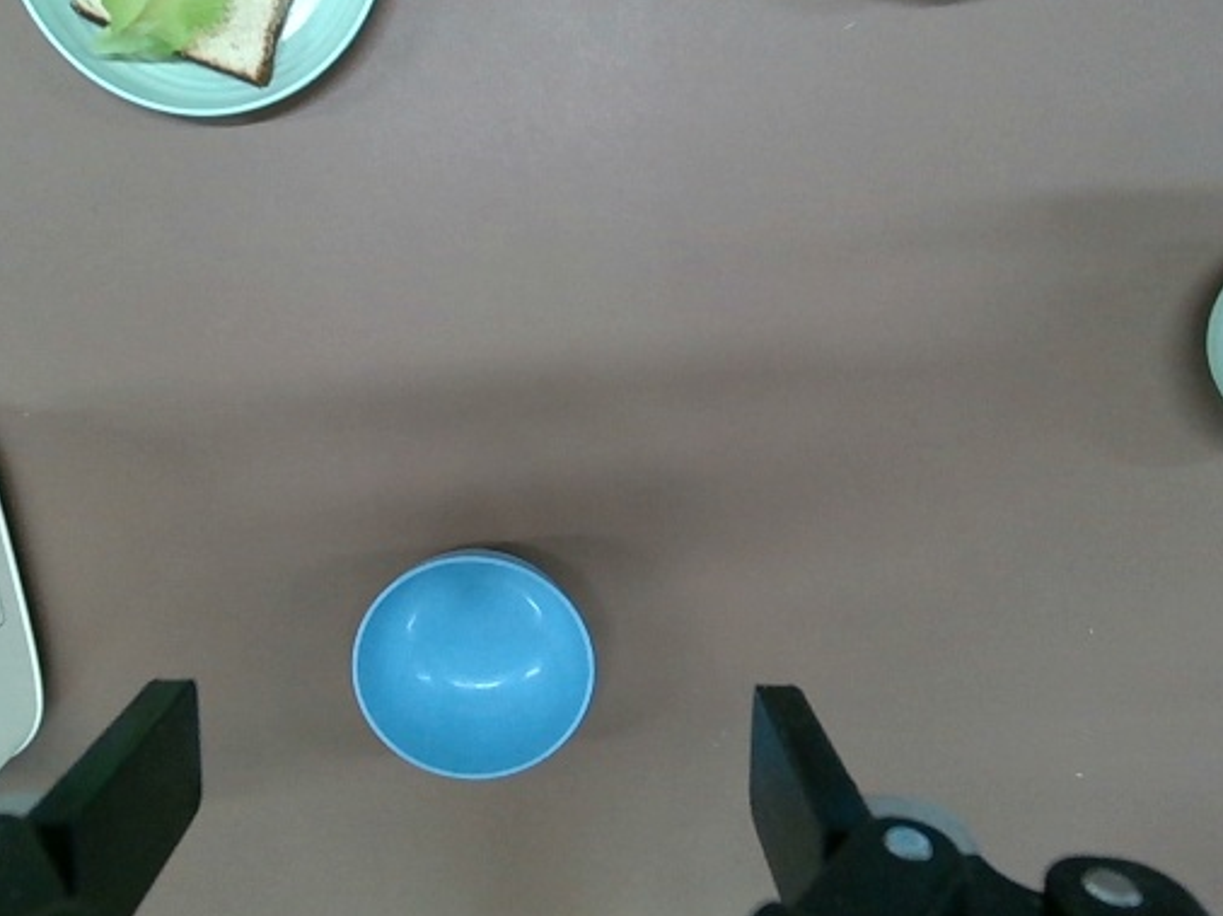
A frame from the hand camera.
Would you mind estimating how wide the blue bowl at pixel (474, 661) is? about 13cm
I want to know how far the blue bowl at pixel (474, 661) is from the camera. about 56cm
